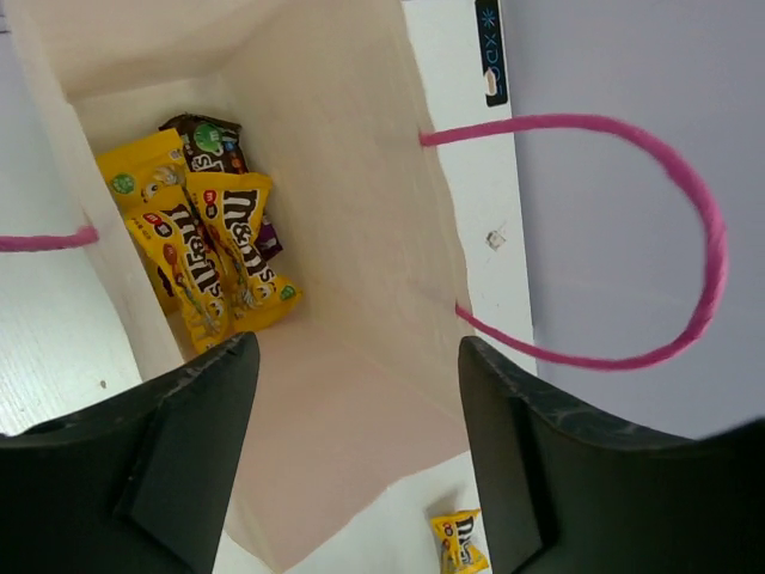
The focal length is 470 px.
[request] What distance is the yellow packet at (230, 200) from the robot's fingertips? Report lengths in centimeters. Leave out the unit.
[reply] 24.8
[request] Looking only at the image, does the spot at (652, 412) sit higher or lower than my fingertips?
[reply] lower
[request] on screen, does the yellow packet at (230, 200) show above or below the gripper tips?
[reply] above
